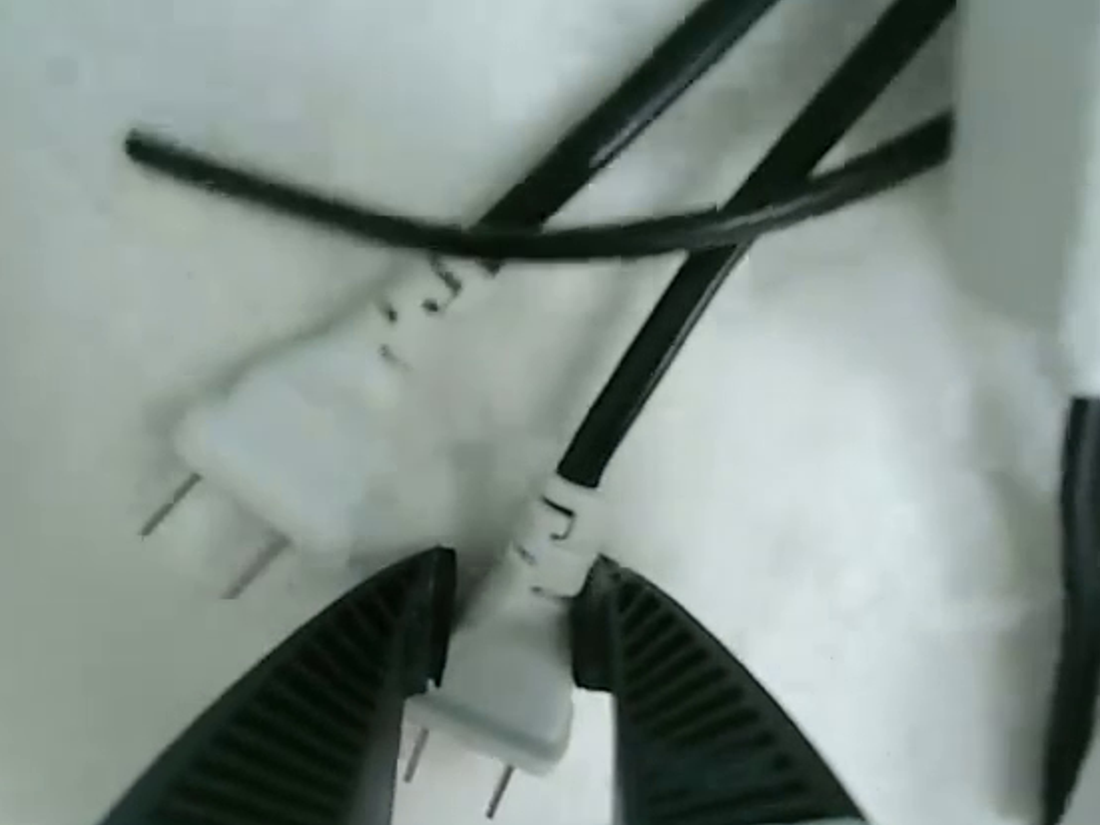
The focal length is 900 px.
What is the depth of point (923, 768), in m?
0.150
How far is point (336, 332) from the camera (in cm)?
12.1
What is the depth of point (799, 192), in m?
0.104
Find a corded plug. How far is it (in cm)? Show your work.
Pixel: (506, 696)
Edges: (474, 747), (600, 541)
Apparent span = √((600 - 474)² + (747 - 541)²) = 241 px
Physical span ≈ 3.6 cm
Depth = focal length × physical span / apparent span = 900 × 3.6 / 241 = 13.4 cm
